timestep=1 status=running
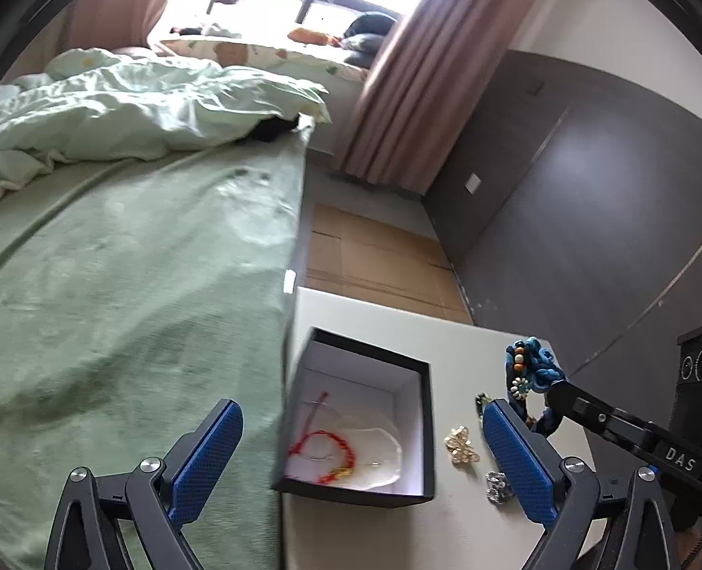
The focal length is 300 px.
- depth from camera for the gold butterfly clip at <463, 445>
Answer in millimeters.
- 246 mm
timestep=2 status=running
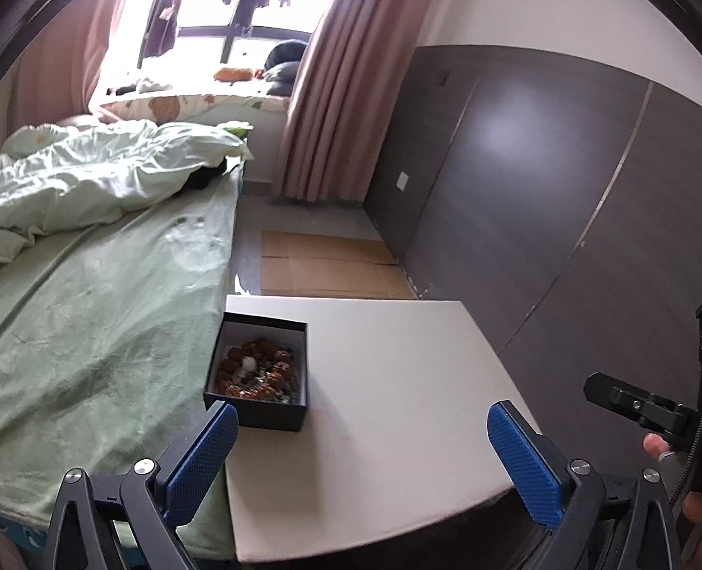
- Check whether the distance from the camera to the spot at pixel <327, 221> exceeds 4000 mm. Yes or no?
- no
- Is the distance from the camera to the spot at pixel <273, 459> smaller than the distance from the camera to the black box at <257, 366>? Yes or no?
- yes
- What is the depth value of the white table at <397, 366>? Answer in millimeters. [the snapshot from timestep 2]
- 404 mm
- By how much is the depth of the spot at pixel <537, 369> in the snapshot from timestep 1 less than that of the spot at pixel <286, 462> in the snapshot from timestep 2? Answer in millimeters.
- 106 mm
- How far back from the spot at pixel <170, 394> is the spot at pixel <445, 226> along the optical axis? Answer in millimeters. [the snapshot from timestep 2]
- 888 mm
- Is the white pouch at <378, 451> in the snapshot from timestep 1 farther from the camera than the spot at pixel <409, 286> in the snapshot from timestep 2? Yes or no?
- no
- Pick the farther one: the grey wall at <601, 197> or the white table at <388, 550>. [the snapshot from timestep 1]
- the grey wall
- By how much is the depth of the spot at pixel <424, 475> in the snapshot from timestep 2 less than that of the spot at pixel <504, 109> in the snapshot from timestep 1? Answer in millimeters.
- 858 mm
